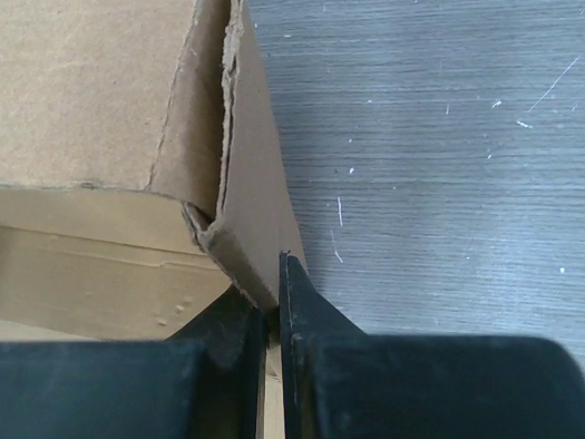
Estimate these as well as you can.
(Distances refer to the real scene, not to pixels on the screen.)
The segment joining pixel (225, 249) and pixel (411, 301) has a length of 19.7 centimetres.
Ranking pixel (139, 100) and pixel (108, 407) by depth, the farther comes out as pixel (139, 100).
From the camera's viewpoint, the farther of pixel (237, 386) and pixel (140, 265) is pixel (140, 265).
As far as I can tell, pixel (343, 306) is 26.1 centimetres from the camera.
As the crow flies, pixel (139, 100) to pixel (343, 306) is 21.3 centimetres.
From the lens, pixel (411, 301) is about 25.3 centimetres away.
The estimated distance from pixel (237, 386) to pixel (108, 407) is 3.4 centimetres.
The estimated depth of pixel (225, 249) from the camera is 7.8 centimetres.
